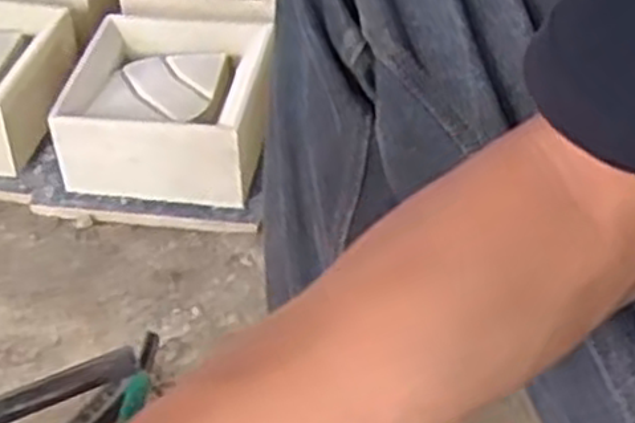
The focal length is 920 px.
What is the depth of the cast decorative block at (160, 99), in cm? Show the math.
Endpoints: (49, 113), (267, 113)
Real span ≈ 24.4 cm
Span in pixels = 267 - 49 = 218 px
Distance = focal length × real span / span in pixels = 920 × 24.4 / 218 = 103.0 cm
